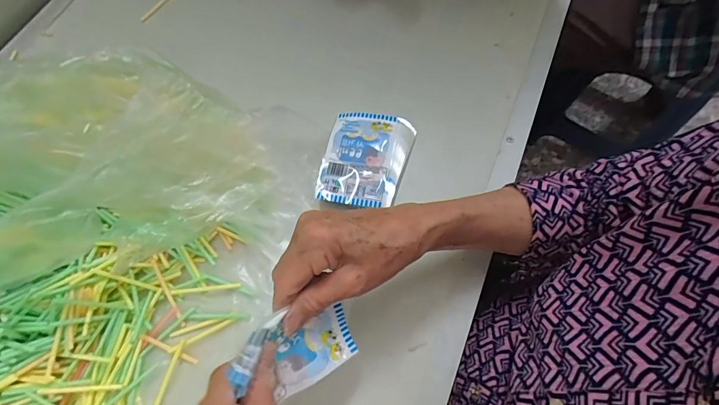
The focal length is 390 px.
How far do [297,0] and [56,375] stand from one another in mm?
497

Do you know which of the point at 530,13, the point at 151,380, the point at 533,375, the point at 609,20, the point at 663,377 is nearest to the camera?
the point at 663,377

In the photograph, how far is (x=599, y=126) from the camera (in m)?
1.193

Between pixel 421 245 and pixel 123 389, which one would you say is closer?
pixel 421 245

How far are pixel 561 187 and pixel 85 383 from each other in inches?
16.95

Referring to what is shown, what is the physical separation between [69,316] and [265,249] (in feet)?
0.552

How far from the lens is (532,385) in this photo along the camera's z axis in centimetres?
29.6

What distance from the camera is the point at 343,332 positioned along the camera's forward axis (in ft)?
0.966

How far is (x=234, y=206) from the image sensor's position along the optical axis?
34.1cm

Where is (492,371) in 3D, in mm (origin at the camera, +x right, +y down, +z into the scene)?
(121, 154, 356)

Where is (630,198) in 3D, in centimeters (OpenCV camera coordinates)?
(20.7, -0.3, 29.8)

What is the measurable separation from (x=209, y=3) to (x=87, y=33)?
158mm

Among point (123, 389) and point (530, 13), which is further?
point (530, 13)

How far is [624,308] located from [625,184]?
0.106 m

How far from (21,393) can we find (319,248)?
0.912ft

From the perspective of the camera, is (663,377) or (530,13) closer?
(663,377)

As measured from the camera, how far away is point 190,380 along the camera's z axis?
1.118 ft

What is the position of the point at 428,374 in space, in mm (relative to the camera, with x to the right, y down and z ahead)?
(61, 151, 343)

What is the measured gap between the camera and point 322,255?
24.8cm

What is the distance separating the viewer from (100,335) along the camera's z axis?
1.131 feet

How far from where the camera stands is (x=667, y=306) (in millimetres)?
223

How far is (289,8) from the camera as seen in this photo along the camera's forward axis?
1.780 feet

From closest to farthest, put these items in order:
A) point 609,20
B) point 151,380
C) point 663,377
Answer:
point 663,377
point 151,380
point 609,20
